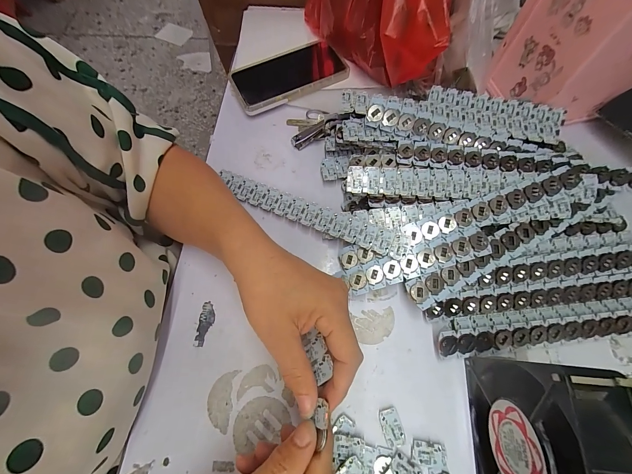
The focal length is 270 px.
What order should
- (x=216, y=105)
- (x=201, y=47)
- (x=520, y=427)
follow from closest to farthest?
(x=520, y=427)
(x=216, y=105)
(x=201, y=47)

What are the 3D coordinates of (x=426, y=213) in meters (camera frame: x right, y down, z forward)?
(0.121, -0.026, 0.294)

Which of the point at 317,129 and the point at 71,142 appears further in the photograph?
the point at 317,129

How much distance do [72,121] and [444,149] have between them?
0.336 metres

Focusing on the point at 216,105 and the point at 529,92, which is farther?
the point at 216,105

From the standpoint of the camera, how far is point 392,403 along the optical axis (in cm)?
25.8

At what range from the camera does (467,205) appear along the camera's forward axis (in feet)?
0.935

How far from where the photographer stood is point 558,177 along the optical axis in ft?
0.890

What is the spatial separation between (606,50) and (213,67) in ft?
5.533

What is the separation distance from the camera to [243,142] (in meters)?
0.377

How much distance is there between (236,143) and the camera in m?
0.378

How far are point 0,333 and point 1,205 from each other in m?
0.072

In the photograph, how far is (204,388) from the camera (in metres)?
0.266

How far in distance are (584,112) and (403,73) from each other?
25.4 centimetres

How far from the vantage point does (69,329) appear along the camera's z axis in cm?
17.9

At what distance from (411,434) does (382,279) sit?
143mm

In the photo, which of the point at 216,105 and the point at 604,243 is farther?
the point at 216,105

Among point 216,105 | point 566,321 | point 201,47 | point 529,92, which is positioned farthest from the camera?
point 201,47

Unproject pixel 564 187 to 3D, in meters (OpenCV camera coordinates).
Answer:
(0.248, -0.050, 0.268)

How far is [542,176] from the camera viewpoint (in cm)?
27.7

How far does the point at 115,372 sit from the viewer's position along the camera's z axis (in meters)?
0.204

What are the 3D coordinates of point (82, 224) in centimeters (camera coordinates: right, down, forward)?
(-16.8, -0.9, 19.3)

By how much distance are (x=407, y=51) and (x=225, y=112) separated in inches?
10.20
